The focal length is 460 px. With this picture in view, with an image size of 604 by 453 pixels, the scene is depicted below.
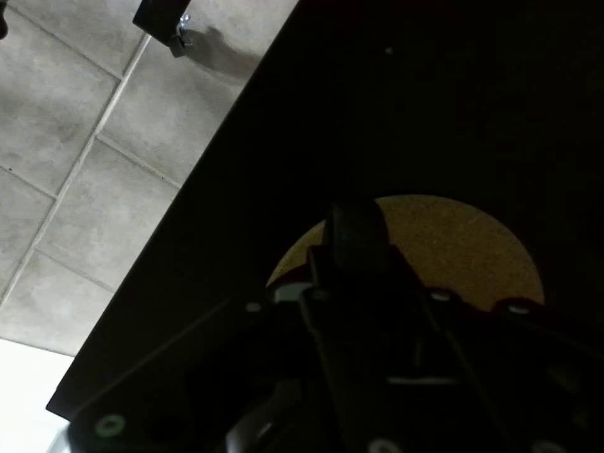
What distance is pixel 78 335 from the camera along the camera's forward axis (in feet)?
3.64

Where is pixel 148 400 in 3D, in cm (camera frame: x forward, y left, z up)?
(8.7, 3.0, -3.3)

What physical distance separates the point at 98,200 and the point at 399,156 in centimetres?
89.2

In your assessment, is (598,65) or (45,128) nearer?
(598,65)

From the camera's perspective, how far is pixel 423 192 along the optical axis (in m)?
0.28

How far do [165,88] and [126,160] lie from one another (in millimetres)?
179

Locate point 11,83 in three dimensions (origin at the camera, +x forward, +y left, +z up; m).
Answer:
(0.910, 0.598, 0.294)

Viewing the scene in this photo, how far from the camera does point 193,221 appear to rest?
276 mm

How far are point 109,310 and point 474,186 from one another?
9.48 inches

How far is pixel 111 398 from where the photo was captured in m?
0.09

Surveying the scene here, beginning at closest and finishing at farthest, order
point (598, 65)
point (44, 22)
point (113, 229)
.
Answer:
point (598, 65) < point (44, 22) < point (113, 229)

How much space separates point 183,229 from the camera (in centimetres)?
27.8

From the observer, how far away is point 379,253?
0.14m

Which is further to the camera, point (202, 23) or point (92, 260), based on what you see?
point (92, 260)

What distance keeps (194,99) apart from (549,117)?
2.613 ft

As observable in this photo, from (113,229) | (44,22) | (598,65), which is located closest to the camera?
(598,65)

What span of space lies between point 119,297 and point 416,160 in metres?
0.20

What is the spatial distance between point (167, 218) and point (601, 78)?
0.26 meters

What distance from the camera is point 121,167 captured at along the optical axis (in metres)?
0.98

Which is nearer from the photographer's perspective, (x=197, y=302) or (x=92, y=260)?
(x=197, y=302)

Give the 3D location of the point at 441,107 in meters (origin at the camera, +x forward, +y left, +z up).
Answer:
(0.265, -0.077, 0.067)

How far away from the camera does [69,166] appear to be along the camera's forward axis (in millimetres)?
974

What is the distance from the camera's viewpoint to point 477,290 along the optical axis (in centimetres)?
29.5
